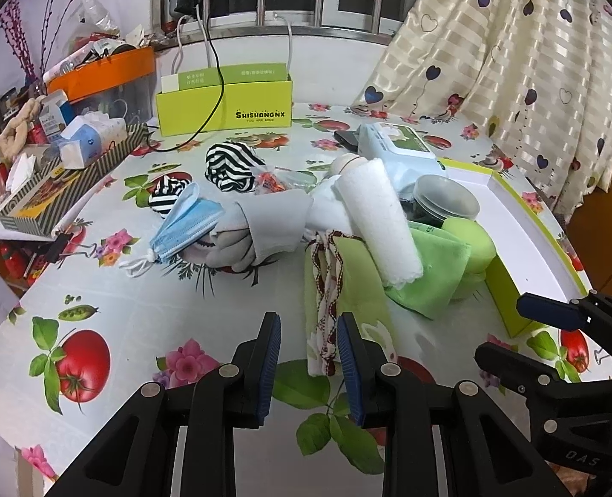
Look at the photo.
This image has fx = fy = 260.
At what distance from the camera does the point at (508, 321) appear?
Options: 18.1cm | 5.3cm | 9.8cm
18.1cm
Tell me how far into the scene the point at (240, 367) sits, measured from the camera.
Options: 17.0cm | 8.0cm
8.0cm
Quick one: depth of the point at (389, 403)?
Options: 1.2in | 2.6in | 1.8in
2.6in
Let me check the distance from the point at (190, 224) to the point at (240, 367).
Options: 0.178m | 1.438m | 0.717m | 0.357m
0.178m
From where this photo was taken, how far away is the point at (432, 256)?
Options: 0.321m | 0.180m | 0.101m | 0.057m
0.180m
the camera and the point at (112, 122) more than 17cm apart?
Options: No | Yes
Yes
